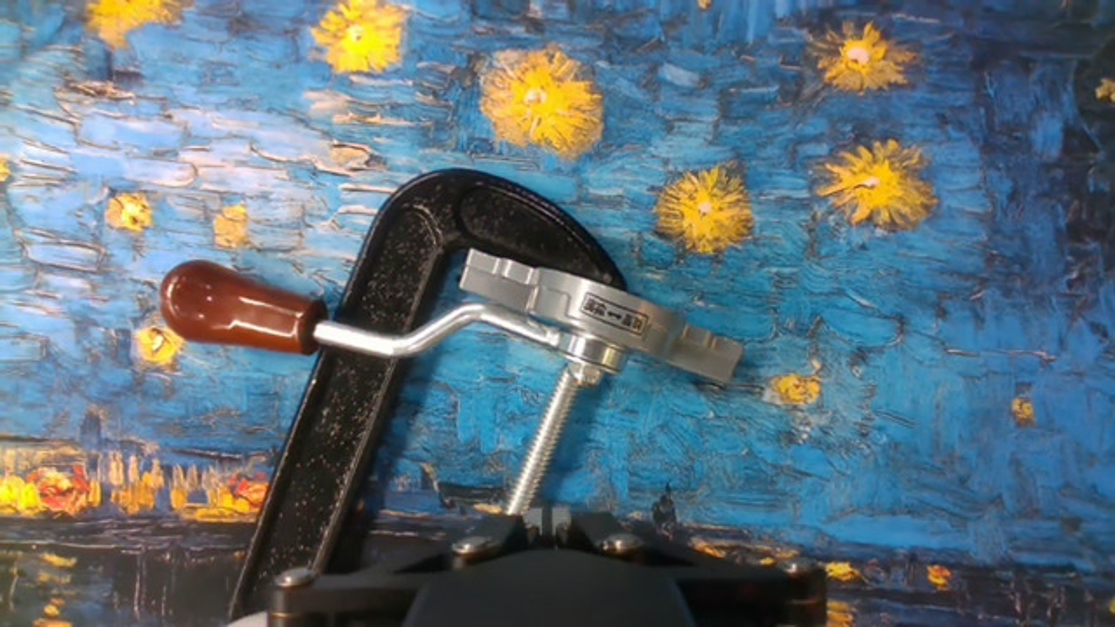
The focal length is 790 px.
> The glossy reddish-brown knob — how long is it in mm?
75 millimetres
